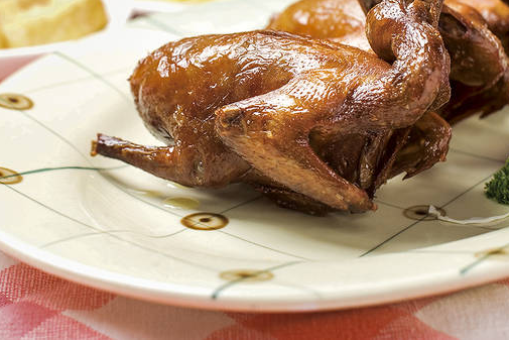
- Find the distance between the spot at <349, 96> and the roasted pigeon @ <456, 28>.
- 9 centimeters
- What distance is the roasted bird @ <300, 105> from the camera at?
- 67 centimeters
- The roasted pigeon @ <456, 28> is how far from the camera?
- 72 centimeters
- How far from the camera would you say the spot at <62, 99> is?
- 77 centimeters
- distance from camera to the spot at <349, 96>?
- 66 centimeters
